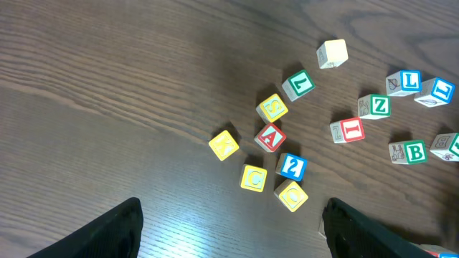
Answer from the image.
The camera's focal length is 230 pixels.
> Tell me: which way should the gripper move sideways to avoid the block at (332, 51), left or right?
Left
> To put the block at (332, 51) where the yellow cube at (224, 145) is, should it go right or left in the photo?
Left
> If you start at the block at (332, 51) and move toward the yellow cube at (224, 145) in the picture, do you go down or up?
Down
